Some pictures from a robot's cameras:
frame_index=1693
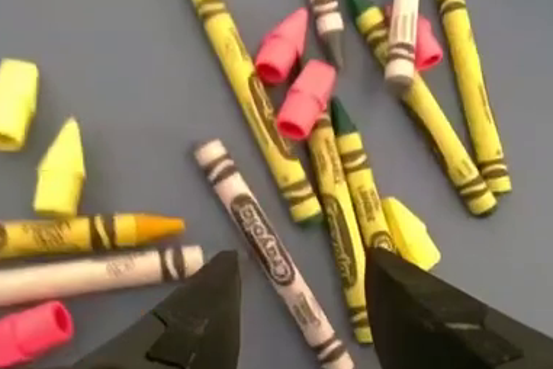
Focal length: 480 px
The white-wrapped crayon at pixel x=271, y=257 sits 3 centimetres from the gripper's fingertips.
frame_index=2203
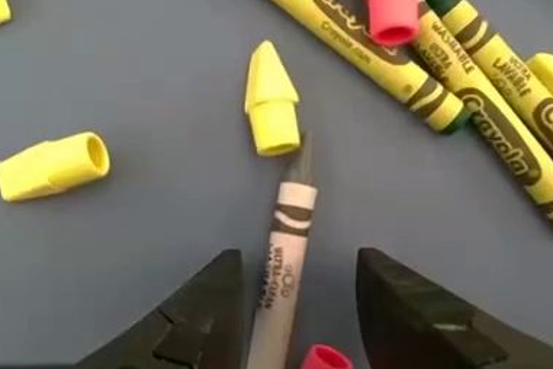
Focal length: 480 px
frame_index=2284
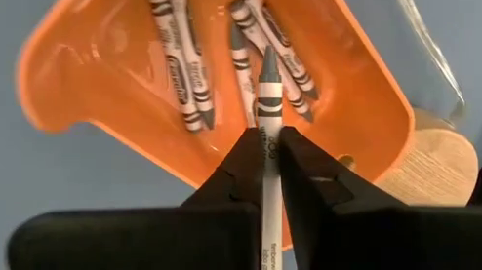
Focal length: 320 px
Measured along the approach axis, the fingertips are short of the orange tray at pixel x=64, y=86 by 2 centimetres.
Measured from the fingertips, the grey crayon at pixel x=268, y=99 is 2 centimetres away.
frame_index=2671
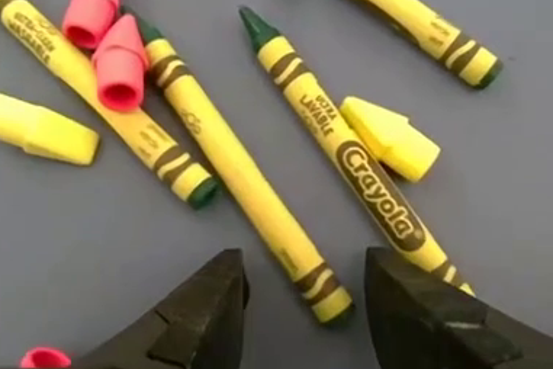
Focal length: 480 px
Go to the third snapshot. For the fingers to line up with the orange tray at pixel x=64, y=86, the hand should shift 8 centimetres left.
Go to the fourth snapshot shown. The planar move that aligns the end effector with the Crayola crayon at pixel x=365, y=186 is 1 centimetre right and 2 centimetres up.
